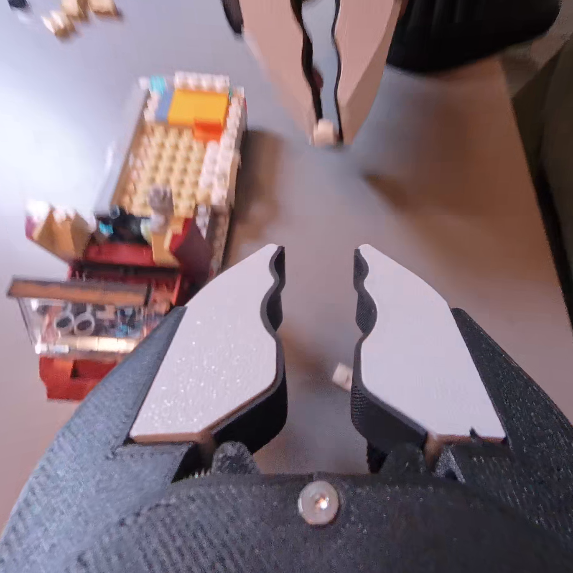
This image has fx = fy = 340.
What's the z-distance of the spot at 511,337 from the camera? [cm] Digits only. 18
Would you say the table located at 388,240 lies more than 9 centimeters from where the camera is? yes
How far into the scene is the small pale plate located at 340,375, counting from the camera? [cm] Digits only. 17
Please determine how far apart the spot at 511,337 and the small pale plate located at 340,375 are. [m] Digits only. 0.10
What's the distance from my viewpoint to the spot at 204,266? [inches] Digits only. 7
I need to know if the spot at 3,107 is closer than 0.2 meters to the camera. no
